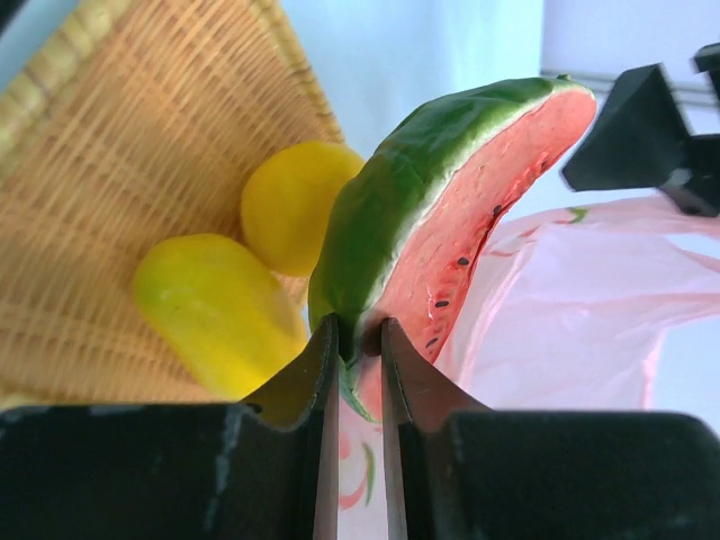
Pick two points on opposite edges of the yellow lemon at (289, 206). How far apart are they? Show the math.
Real size ≈ 6.5 cm
Endpoints: (263, 261), (320, 142)
Size in pixels = √((320 − 263)² + (261 − 142)²) = 132 px
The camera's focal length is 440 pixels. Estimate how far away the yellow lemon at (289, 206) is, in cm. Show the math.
Depth = focal length × real size ÷ size in pixels = 440 × 6.5 ÷ 132 = 21.7 cm
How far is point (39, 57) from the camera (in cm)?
12.9
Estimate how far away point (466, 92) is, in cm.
13.9
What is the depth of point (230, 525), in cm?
3.7
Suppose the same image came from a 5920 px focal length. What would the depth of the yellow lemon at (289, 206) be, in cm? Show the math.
Depth = focal length × real size ÷ size in pixels = 5920 × 6.5 ÷ 132 = 291.5 cm
